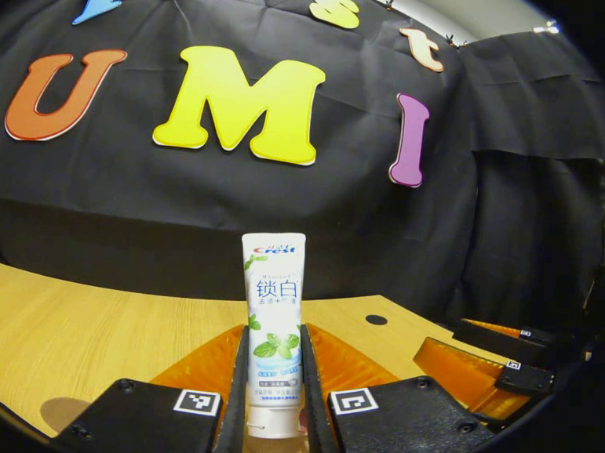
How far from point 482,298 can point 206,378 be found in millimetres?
914

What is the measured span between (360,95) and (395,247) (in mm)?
473

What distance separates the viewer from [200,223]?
1.505 feet

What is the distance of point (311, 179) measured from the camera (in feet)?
1.830

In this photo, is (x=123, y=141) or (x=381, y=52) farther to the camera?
(x=381, y=52)

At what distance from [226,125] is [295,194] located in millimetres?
225

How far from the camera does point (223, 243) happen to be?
1.593 feet

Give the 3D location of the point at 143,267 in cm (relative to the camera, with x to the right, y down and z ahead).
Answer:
(-31.2, 9.5, 41.8)

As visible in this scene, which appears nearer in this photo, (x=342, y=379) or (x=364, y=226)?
(x=342, y=379)

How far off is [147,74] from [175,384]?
59.5 cm

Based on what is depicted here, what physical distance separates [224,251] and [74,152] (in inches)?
15.63

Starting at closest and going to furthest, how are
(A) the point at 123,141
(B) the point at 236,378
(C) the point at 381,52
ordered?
(B) the point at 236,378, (A) the point at 123,141, (C) the point at 381,52

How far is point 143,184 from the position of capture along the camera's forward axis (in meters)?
0.398

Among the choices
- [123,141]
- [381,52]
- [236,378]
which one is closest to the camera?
[236,378]

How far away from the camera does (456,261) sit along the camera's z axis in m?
0.775

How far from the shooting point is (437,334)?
0.432m

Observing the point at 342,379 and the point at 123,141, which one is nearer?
the point at 342,379

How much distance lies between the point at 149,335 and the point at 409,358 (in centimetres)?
41.5

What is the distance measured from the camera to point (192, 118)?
42.5 centimetres

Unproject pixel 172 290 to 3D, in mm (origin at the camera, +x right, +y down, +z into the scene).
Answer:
(-265, 152, 452)

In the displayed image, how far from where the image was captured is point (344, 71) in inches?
22.25

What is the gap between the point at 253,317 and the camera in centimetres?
12.1

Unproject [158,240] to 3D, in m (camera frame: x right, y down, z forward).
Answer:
(-0.274, 0.033, 0.425)
